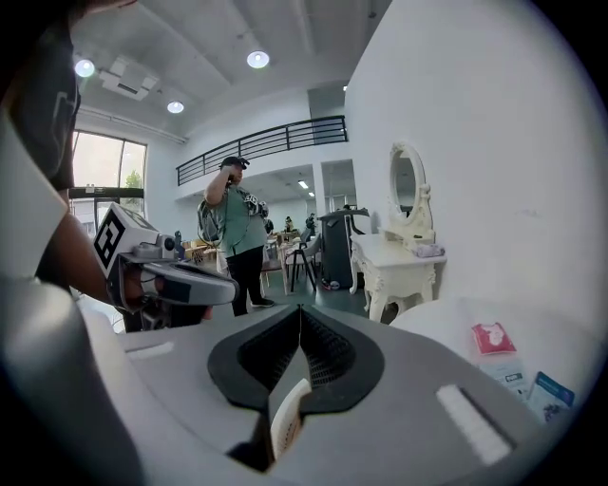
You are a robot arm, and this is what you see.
Find the distance between pixel (315,246) and the camera. Use a full sentence.
Pixel (315,246) sits 2.04 meters from the camera.
Find the distance between pixel (221,141) and the camera. Use a full sentence.
Pixel (221,141) sits 3.75 meters from the camera.
Find the distance between pixel (295,289) and the camera. Use a full sentence.
Pixel (295,289) sits 2.09 meters from the camera.
Find the distance between pixel (290,292) and the camera. Use a full sentence.
Pixel (290,292) sits 2.02 meters from the camera.
Find the distance between pixel (335,307) and the camera. Use a full sentence.
Pixel (335,307) sits 1.56 meters from the camera.
Find the distance between pixel (376,180) and the camera. Use a full sentence.
Pixel (376,180) sits 1.70 meters from the camera.
i need the depth for pixel (306,289)
Use a full sentence.
The distance between the camera and pixel (306,289) comes out to 2.08 meters.
Based on this photo, what's the distance between pixel (221,141) and pixel (335,307)? Use a full sentence.
Measured point to point, pixel (221,141) and pixel (335,307) are 5.44 meters apart.
